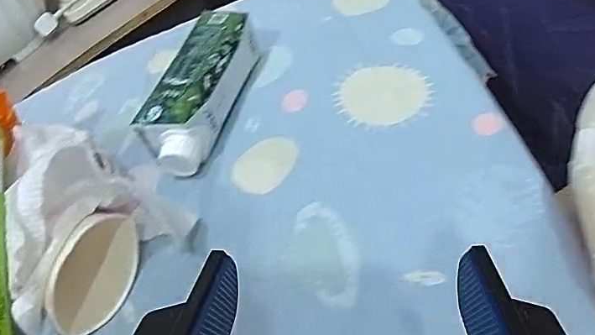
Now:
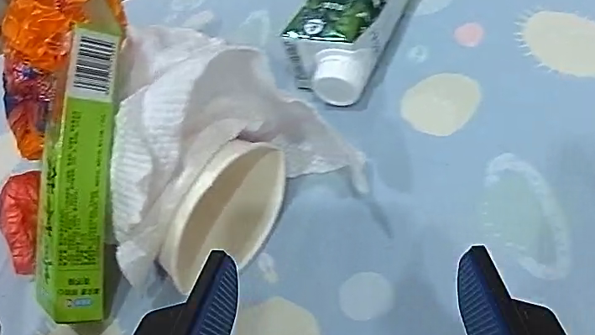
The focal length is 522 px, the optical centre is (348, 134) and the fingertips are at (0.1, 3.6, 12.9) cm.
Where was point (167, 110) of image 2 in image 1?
[32, 196]
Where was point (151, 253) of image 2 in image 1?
[37, 308]
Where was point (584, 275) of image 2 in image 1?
[373, 302]
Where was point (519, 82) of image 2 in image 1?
[332, 138]
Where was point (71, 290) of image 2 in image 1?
out of view
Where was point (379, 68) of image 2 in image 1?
[220, 139]
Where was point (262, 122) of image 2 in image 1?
[113, 197]
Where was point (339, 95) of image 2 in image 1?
[182, 168]
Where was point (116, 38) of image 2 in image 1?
[0, 140]
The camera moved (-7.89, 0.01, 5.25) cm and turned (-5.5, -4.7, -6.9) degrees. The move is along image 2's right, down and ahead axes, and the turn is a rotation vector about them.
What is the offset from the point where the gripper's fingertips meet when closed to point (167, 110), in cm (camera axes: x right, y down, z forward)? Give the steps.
Match in image 1: (32, 196)
Lens distortion: too large to triangulate
Depth by eye ~ 20.8 cm
Right of the camera ~ -7.5 cm
Down from the camera ~ -1.0 cm
Offset = (right, down, depth) - fingertips = (-7.5, -1.0, 20.8) - (0.1, 3.6, 12.9) = (-7.6, -4.6, 7.9) cm
If I closed now, would that point be between the fingertips? no
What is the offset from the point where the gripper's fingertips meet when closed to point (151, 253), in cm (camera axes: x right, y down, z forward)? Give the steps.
Match in image 1: (37, 308)
Lens distortion: too large to triangulate
Depth by eye ~ 21.6 cm
Right of the camera ~ -8.7 cm
Down from the camera ~ 5.3 cm
Offset = (right, down, depth) - fingertips = (-8.7, 5.3, 21.6) - (0.1, 3.6, 12.9) = (-8.8, 1.7, 8.7) cm
If I closed now, would that point be between the fingertips? no
